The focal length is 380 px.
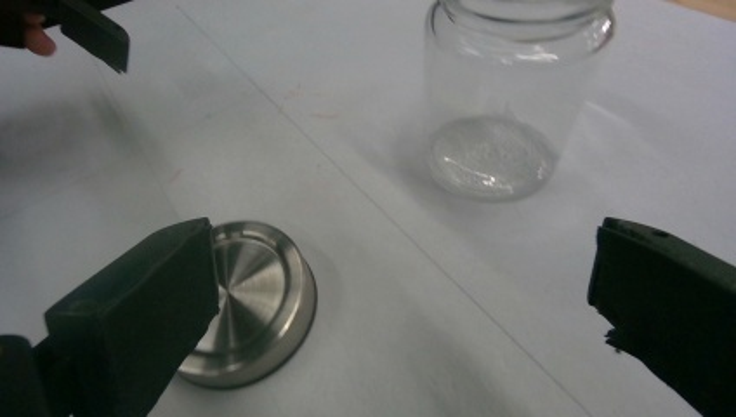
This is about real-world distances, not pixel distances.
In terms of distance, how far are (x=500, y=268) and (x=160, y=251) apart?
0.488 feet

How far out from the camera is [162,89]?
0.967 ft

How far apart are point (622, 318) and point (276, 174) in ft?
0.621

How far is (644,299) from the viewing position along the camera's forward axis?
7.5 centimetres

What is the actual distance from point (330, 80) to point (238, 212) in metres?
0.127

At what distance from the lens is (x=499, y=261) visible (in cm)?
18.0

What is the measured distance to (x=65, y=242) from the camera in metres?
0.212

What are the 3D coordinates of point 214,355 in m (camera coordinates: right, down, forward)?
(-0.060, 0.058, 0.147)

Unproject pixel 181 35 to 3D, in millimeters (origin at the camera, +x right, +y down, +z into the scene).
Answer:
(-170, -157, 342)

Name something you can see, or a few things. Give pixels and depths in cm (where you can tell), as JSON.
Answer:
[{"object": "jar", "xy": [511, 96]}, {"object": "lid", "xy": [254, 301], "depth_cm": 16.0}]

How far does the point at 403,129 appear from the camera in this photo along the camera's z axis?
242 millimetres

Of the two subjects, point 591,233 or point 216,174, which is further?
point 216,174

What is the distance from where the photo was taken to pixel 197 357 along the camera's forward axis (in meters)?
0.148

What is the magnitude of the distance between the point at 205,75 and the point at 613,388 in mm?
324

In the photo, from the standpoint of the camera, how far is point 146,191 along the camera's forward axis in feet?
0.755

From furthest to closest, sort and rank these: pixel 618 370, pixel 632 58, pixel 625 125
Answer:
pixel 632 58
pixel 625 125
pixel 618 370

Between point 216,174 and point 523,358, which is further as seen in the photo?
point 216,174

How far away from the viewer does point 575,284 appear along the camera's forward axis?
17.0cm
